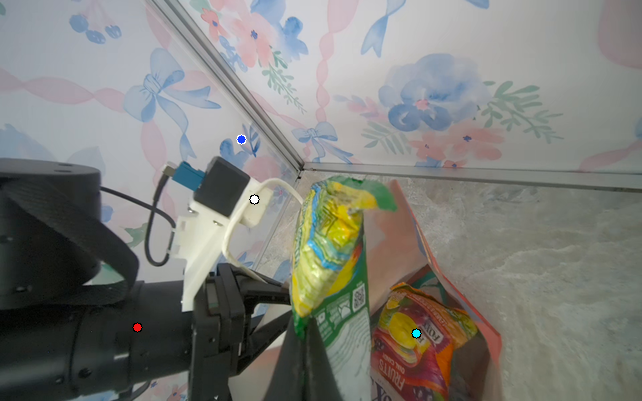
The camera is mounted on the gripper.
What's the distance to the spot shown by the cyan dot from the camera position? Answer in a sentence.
The scene depth at the spot shown by the cyan dot is 9.4 inches.

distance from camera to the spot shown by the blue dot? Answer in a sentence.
From where the picture was taken, the spot shown by the blue dot is about 23.6 inches away.

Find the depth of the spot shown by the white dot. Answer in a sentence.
In this image, the depth of the spot shown by the white dot is roughly 6.1 inches.

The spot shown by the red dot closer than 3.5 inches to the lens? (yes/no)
no

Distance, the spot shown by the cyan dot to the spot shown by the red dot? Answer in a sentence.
The spot shown by the cyan dot and the spot shown by the red dot are 9.8 inches apart.

